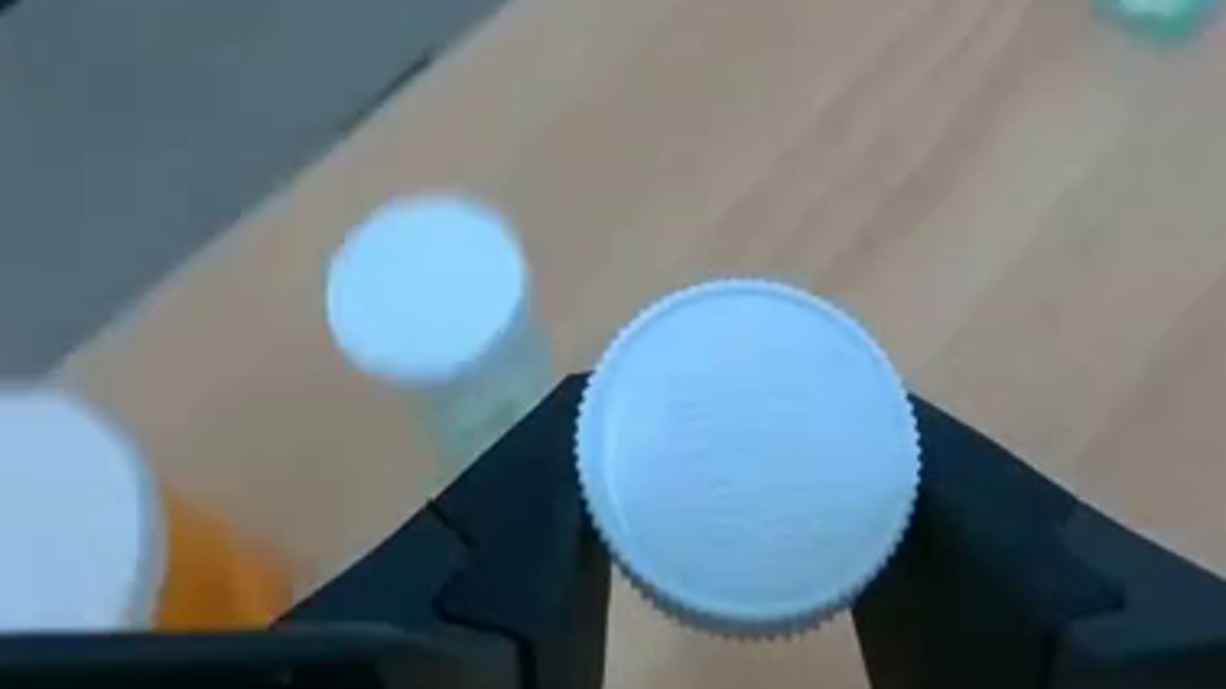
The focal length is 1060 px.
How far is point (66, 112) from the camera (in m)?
1.469
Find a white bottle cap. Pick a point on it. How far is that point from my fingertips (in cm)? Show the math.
Where the fingertips would meet: at (713, 425), depth ~ 11.0 cm
White bottle cap: at (427, 264), depth ~ 13.7 cm
Forward = object depth - fingertip depth = 13.7 - 11.0 = 2.7 cm
Right of the fingertips ~ -3.4 cm
Down from the fingertips ~ -1.6 cm
Total distance = sqrt(forward**2 + right**2 + down**2) = sqrt(2.7**2 + (-3.4)**2 + (-1.6)**2) = 4.6 cm
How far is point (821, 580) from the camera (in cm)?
7.5
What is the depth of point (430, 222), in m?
0.140
